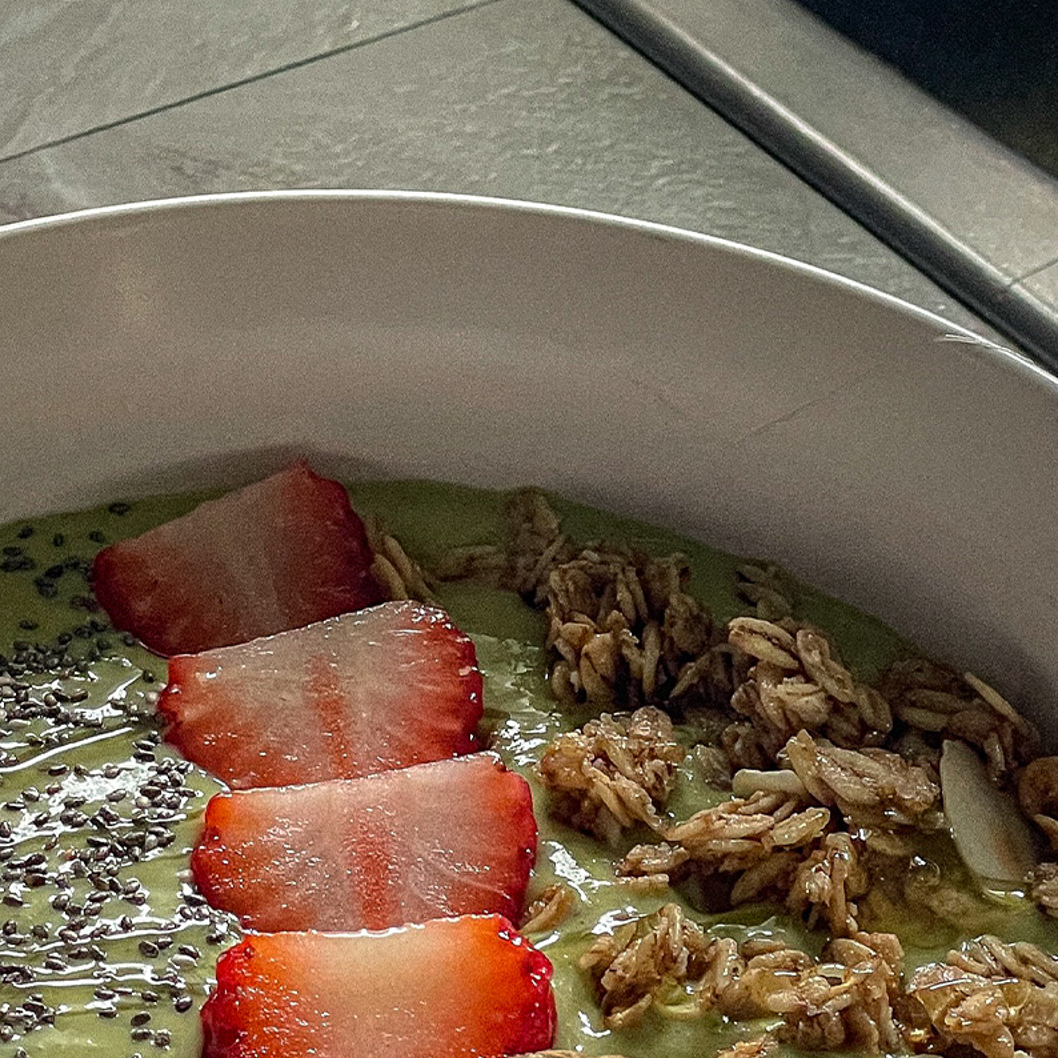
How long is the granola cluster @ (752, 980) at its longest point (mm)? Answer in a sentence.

End to end, the granola cluster @ (752, 980) spans about 29 mm.

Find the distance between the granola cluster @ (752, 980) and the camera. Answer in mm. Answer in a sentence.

The granola cluster @ (752, 980) appears at a camera distance of 345 mm.

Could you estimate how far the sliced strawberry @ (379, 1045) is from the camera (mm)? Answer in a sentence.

The sliced strawberry @ (379, 1045) is at a depth of 340 mm.

